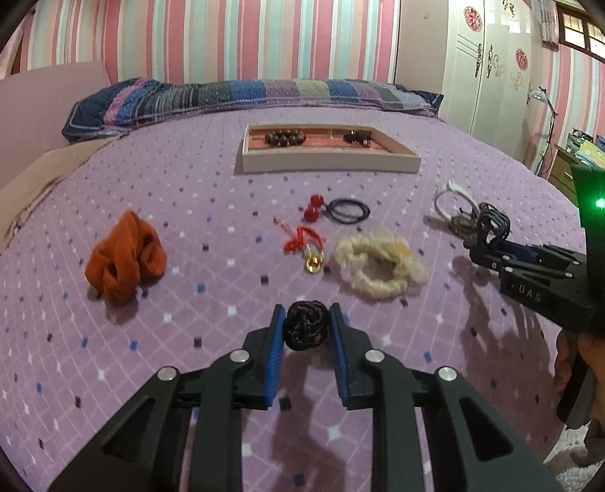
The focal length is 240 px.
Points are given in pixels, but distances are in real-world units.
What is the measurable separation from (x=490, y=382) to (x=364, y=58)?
2123 mm

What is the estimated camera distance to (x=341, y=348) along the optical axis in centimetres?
8.0

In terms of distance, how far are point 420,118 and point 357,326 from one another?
4.681 feet

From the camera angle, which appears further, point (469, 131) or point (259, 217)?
point (469, 131)

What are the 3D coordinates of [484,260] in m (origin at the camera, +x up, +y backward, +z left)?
(-0.014, -0.187, -0.176)

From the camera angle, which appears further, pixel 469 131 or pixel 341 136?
pixel 469 131

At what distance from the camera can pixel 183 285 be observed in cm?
18.9

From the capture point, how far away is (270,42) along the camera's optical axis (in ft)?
4.170

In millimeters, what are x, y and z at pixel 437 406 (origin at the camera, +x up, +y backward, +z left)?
(-45, -49, -38)

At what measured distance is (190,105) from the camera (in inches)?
35.92

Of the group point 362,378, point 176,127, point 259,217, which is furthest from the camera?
point 176,127

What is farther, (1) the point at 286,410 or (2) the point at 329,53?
(2) the point at 329,53

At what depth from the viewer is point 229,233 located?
9.72 inches

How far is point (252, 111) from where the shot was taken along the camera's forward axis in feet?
2.990

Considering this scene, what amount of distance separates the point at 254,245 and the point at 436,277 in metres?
0.179

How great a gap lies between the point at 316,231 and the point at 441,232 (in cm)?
15.9

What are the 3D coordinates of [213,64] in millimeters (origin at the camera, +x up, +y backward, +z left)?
(1285, -1275, 637)

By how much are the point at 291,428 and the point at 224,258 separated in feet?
0.507

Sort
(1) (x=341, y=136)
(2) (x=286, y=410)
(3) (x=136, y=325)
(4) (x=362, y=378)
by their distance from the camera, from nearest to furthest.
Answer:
1. (4) (x=362, y=378)
2. (2) (x=286, y=410)
3. (3) (x=136, y=325)
4. (1) (x=341, y=136)

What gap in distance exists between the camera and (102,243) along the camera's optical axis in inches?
6.39

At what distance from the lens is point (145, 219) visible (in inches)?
10.34

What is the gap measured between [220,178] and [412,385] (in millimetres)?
379

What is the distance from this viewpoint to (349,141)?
54.9cm
